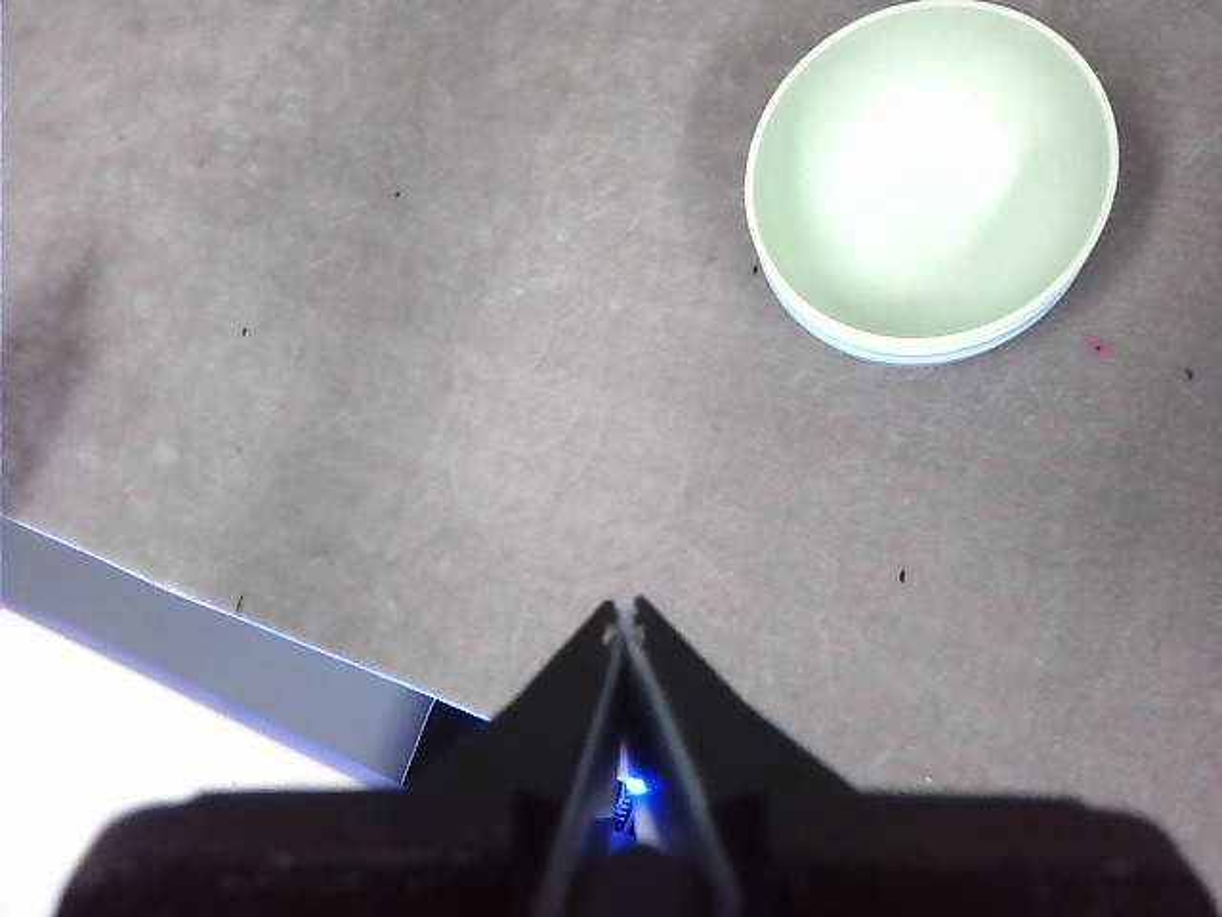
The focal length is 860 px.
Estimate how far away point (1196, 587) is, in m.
0.353
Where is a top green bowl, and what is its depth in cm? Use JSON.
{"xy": [930, 174], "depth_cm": 40.8}
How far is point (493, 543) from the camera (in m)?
0.442
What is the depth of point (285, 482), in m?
0.482
